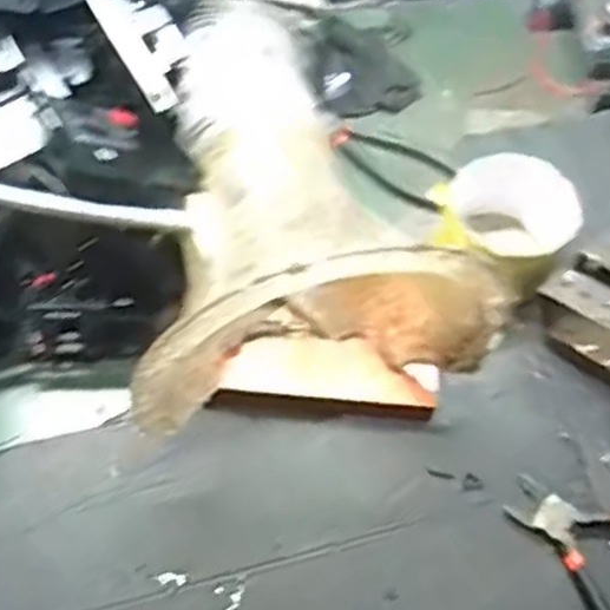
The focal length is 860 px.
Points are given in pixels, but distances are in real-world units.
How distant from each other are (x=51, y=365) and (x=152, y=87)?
20.0 centimetres

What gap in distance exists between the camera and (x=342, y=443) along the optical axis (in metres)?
0.559

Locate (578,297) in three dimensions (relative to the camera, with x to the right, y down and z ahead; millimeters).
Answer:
(170, -5, 558)

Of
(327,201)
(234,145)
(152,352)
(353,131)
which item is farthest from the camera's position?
(353,131)

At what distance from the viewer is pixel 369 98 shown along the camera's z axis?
687 millimetres

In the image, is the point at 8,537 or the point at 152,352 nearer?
the point at 152,352

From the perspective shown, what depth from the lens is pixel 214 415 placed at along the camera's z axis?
1.846 ft

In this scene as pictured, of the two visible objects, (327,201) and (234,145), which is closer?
(327,201)

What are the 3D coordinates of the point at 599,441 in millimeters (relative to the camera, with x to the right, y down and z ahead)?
(189, 87, 579)

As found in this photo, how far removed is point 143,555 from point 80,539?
4.0 centimetres

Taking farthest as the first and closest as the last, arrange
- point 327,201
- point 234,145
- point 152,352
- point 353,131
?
point 353,131
point 234,145
point 327,201
point 152,352

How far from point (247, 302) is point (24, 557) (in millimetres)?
233

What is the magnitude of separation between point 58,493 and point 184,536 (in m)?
0.084

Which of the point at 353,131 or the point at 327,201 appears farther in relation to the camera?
the point at 353,131

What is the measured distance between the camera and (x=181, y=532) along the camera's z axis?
529 millimetres

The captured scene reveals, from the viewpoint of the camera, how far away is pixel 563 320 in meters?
0.611

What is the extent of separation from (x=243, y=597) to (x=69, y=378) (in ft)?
0.603

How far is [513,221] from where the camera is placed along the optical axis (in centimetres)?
65.9

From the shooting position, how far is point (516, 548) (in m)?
0.533

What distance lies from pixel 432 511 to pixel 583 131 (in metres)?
0.341

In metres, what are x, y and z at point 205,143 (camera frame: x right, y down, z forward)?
(-0.063, -0.103, 0.538)

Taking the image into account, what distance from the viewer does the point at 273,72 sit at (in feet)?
1.941

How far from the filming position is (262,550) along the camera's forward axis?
525 mm
